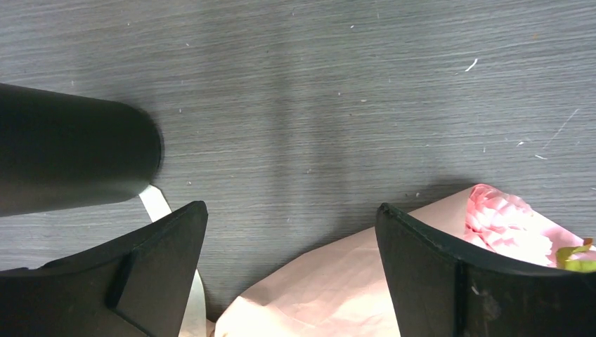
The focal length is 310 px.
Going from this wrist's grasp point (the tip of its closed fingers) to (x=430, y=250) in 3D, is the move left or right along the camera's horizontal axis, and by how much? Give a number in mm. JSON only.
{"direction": "right", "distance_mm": 43}

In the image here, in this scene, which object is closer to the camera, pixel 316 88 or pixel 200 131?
pixel 316 88

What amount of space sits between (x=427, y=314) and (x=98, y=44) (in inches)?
14.43

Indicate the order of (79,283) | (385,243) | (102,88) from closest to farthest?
(79,283) → (385,243) → (102,88)

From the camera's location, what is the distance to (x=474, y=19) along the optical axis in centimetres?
23.8

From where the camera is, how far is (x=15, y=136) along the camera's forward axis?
0.571ft

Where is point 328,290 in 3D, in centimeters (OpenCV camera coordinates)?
(2.3, 7.9, 20.3)

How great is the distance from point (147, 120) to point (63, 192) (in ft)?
0.35

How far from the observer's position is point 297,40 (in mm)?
266

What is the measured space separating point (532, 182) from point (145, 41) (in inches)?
14.35

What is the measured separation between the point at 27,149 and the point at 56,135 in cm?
2.0

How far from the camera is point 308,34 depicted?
26.4cm

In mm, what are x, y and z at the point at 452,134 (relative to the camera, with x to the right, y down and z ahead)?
(128, -31, 245)

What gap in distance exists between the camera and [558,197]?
0.23 meters

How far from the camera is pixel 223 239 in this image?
28.9 cm

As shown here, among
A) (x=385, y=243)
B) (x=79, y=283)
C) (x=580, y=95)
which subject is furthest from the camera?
(x=580, y=95)

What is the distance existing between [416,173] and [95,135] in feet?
0.83

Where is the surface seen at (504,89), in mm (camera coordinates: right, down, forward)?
(165, -65, 236)

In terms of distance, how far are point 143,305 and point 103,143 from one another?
18.7 cm

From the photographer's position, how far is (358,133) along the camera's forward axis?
0.852ft

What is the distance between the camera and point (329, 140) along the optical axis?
0.869 ft

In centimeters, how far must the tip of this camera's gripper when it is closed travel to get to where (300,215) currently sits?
12.6

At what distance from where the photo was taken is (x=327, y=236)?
0.27 m

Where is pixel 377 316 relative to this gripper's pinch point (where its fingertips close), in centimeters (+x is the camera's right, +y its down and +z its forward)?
(5.3, 6.8, 3.1)

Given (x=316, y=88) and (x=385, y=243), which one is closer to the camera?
(x=385, y=243)

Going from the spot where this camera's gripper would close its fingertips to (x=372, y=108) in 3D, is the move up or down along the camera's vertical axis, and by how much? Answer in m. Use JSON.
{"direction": "up", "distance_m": 0.072}
